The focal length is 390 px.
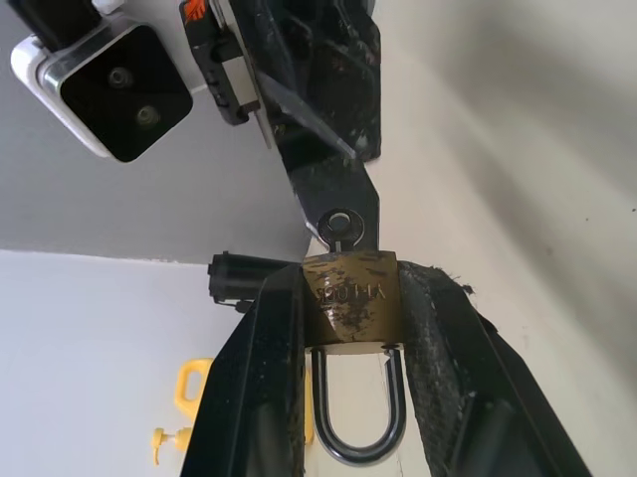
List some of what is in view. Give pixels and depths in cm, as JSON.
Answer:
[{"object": "brass padlock", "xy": [349, 302], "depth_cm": 8.9}]

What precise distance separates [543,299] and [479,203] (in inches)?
3.11

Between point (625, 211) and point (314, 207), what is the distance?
123 millimetres

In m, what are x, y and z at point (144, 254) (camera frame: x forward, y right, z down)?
(0.908, -0.397, 0.027)

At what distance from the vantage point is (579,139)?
171 millimetres

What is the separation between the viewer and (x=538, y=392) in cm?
6.2

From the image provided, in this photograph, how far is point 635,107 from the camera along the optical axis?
14.7cm

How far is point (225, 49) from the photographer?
0.123m

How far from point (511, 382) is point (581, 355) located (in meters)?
0.130

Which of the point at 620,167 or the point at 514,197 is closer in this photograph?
the point at 620,167

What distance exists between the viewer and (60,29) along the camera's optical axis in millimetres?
122

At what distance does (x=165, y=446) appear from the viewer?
2.108 ft

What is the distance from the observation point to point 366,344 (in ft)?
0.294

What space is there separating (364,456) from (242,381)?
5.3 centimetres

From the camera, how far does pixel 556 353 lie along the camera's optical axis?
17.4 cm

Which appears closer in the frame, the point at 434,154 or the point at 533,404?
the point at 533,404

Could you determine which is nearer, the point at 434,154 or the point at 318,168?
the point at 318,168

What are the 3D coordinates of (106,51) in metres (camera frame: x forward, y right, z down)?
(0.128, -0.069, -0.064)
